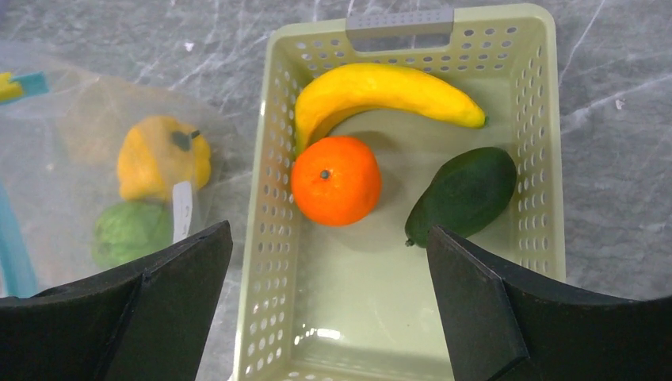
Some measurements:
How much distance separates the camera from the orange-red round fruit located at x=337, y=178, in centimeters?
Close to 26 cm.
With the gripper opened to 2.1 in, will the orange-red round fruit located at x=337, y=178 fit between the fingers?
no
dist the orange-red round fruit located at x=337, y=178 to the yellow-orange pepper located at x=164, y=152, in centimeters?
Close to 16 cm.
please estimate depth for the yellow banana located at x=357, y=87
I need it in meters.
0.27 m or so.
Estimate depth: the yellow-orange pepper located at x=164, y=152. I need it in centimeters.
30 cm or so.
